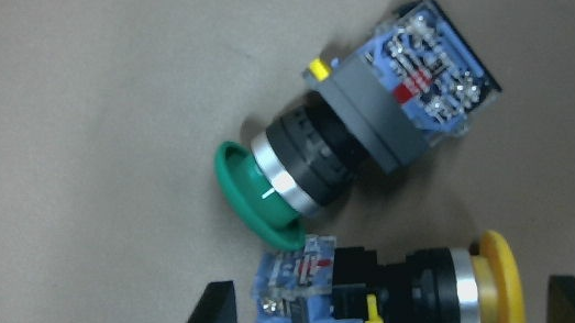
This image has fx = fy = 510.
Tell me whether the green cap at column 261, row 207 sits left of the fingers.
yes
